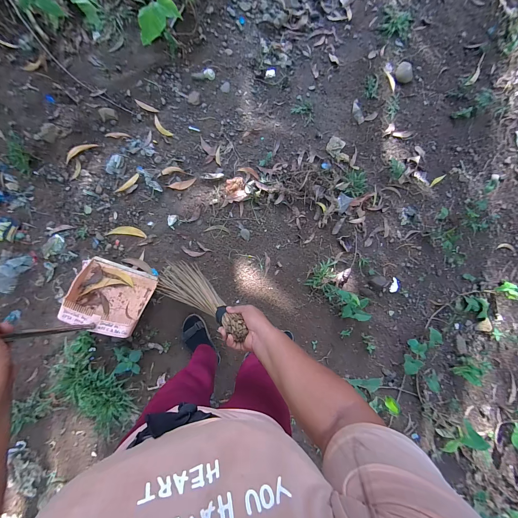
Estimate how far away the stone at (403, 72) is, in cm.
134.4
